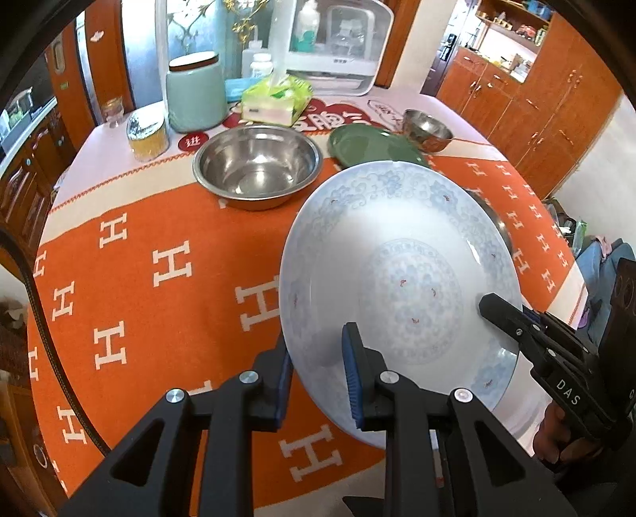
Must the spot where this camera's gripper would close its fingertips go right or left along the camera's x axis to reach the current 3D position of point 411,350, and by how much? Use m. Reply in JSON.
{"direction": "right", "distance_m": 0.059}

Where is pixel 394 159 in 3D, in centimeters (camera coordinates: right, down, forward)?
(13.4, -18.8, 37.2)

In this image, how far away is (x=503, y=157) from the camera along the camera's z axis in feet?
1.811

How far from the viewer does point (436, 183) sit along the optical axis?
0.512ft

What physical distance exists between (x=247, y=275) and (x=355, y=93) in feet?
1.833

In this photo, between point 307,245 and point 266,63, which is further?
point 266,63

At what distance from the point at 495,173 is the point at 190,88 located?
2.269 ft

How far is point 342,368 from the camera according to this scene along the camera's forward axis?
12.0cm

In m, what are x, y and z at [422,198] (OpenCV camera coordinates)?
(0.077, -0.052, 0.162)

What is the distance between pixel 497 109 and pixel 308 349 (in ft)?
7.497

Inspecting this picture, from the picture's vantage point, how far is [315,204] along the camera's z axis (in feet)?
0.416

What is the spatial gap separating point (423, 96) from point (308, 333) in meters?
0.952

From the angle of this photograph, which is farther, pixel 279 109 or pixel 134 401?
pixel 279 109

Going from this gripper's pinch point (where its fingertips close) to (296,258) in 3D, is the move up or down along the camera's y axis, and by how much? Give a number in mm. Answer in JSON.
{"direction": "up", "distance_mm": 40}

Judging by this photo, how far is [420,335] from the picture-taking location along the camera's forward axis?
0.141m

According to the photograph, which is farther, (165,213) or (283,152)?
(283,152)

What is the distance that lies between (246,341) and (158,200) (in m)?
0.220

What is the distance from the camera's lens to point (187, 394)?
67mm

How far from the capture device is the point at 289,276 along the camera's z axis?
110 mm

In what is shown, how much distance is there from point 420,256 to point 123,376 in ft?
0.918

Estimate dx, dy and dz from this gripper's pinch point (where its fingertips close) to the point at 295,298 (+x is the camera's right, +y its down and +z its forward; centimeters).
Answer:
(-0.9, -2.2, -1.8)

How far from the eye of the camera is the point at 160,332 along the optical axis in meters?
0.194

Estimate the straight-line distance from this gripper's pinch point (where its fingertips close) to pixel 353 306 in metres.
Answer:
0.026

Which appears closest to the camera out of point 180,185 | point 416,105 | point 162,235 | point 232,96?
point 162,235

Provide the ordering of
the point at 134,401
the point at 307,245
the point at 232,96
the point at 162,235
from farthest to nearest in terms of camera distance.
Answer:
the point at 232,96 → the point at 162,235 → the point at 134,401 → the point at 307,245

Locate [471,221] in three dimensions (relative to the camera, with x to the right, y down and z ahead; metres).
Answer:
(0.121, -0.038, 0.161)

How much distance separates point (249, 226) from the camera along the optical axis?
0.266 meters
